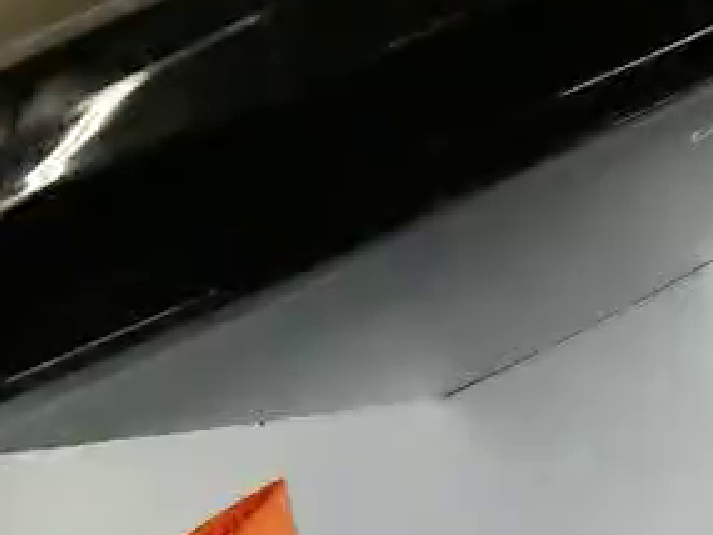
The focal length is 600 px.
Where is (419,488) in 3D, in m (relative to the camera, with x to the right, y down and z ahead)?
(0.084, 0.324, 0.855)

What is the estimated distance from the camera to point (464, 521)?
829 mm

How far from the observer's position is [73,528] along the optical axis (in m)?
0.94

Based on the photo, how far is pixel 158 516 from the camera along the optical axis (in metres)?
0.92

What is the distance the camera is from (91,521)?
938mm

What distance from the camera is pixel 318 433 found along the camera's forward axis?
35.64 inches

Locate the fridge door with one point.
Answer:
(466, 91)

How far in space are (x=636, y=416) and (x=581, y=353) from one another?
12.9 cm

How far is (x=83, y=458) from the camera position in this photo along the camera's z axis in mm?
961

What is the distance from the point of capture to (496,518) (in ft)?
2.71

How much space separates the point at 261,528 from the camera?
0.17 metres

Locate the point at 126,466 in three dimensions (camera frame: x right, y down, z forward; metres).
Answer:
(-0.319, 0.290, 0.944)
